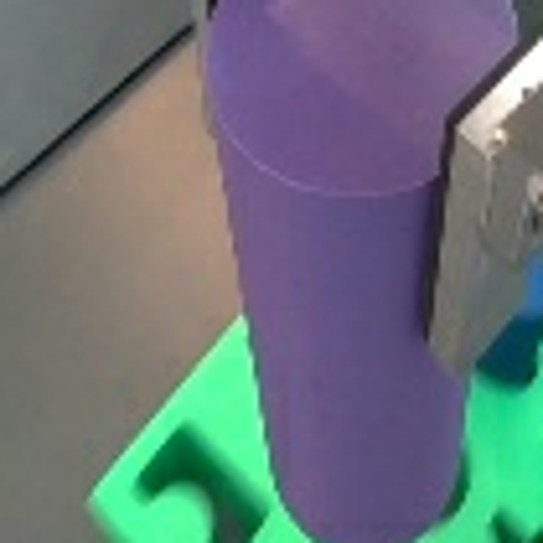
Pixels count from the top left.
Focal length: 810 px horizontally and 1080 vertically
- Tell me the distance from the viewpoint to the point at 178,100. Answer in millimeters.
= 598
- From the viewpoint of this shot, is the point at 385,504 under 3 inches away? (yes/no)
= no
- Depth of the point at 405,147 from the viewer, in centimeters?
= 11.5
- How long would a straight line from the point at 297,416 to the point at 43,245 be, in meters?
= 0.411
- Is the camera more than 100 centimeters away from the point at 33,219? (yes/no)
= no
